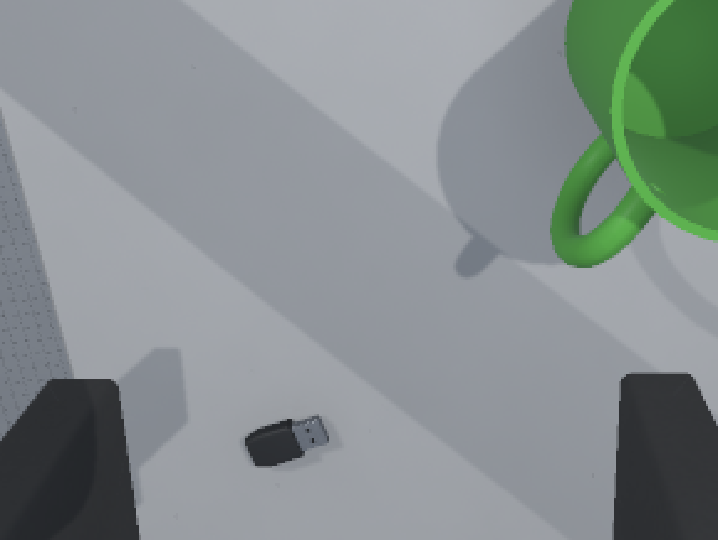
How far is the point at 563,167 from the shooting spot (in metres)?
0.36

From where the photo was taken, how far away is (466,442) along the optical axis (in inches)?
16.27

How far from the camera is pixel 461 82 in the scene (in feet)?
1.17

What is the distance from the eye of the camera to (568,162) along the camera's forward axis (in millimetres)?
363

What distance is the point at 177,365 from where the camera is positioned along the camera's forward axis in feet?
1.35

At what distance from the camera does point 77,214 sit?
38.9 cm

